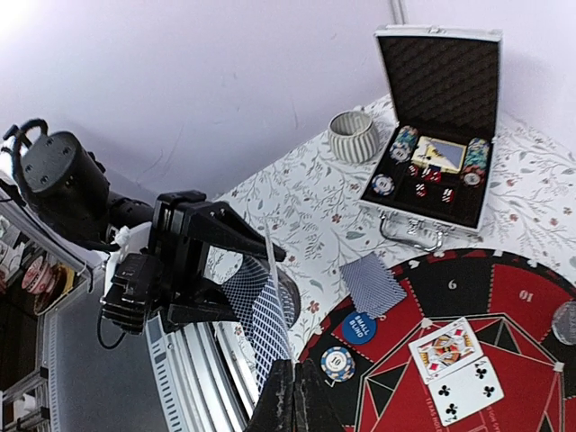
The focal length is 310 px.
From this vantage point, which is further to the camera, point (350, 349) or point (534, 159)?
point (534, 159)

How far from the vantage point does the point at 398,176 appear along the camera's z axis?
519 mm

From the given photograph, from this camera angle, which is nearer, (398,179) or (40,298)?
(398,179)

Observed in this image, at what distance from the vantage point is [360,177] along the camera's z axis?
568mm

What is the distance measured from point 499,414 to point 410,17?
0.804 metres

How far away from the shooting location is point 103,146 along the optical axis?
55.3 cm

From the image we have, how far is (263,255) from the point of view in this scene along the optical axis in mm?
224

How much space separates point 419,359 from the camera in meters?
0.339

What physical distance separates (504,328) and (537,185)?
26.6cm

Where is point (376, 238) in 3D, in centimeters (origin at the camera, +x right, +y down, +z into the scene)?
(13.9, 3.9, 47.7)

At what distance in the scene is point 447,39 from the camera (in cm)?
36.2

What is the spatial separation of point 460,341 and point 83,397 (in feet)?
2.320

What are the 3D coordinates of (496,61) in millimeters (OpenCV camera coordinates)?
(304, -224, 342)

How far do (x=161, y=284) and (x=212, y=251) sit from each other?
37.5cm

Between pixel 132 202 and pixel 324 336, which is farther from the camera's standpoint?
pixel 324 336

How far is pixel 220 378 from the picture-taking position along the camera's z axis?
419 millimetres

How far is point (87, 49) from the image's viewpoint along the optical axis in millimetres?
427
